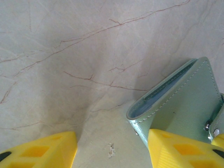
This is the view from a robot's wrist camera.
The forward offset of the card holder at (182, 101) from the gripper's fingertips along the approach axis is 1.2 centimeters.
You point straight at the card holder at (182, 101) after moving 4.9 centimeters to the right and 2.0 centimeters up.
